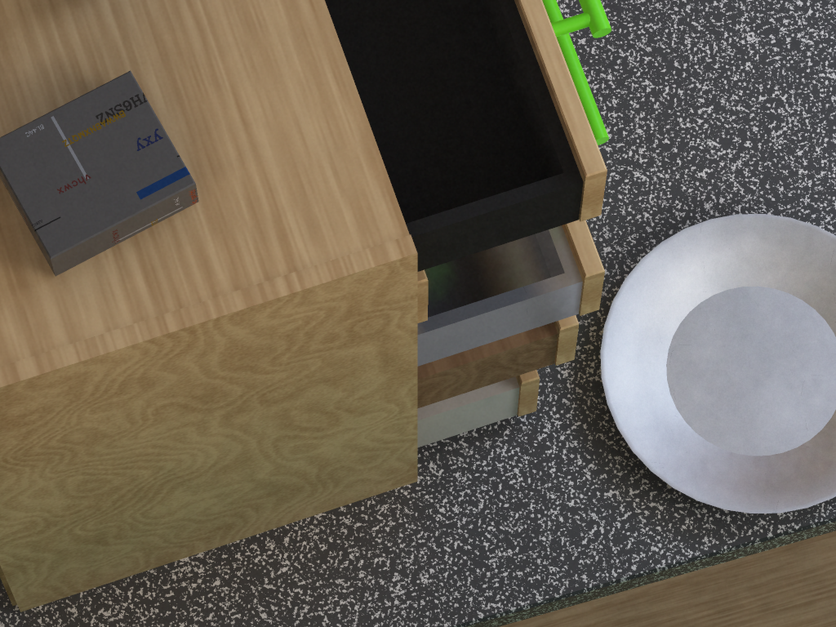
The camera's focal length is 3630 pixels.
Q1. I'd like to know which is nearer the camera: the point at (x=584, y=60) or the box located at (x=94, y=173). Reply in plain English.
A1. Looks like the box located at (x=94, y=173).

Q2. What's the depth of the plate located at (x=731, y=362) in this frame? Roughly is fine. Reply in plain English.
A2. I'd say 2.3 m.

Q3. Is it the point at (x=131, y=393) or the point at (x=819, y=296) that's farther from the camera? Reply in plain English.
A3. The point at (x=819, y=296), I'd say.

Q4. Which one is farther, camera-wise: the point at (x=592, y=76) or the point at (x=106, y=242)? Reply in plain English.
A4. Farther: the point at (x=592, y=76)

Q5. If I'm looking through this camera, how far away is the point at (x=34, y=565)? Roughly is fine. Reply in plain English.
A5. I'd estimate 2.2 m.

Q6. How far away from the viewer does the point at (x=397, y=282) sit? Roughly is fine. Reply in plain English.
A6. Looks like 1.9 m.

